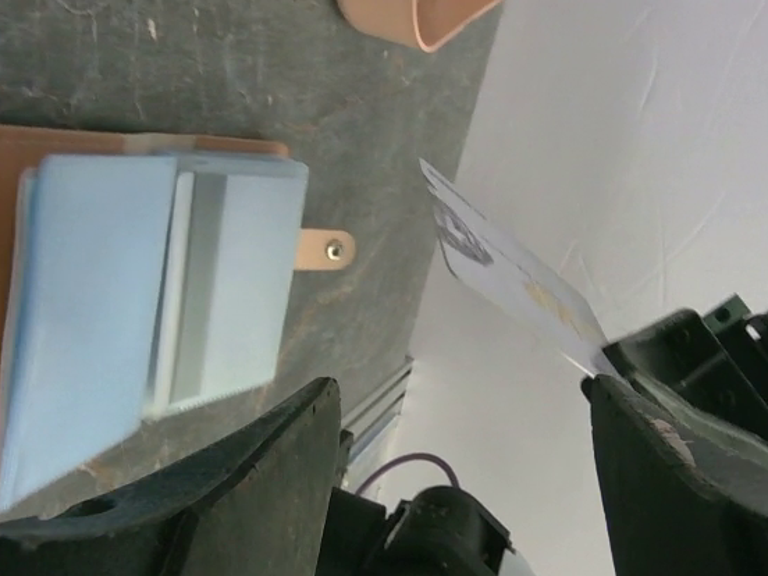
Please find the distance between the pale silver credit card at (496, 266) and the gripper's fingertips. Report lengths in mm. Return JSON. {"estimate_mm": 35}
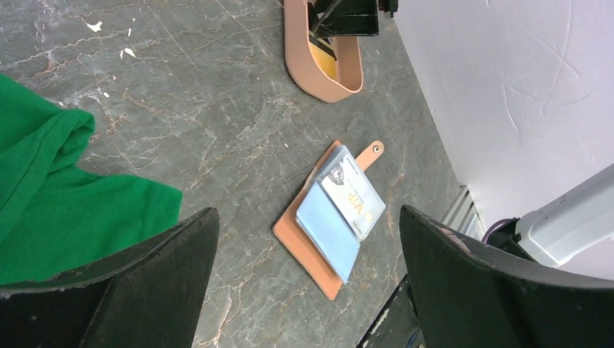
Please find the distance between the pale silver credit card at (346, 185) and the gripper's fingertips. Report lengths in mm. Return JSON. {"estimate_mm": 207}
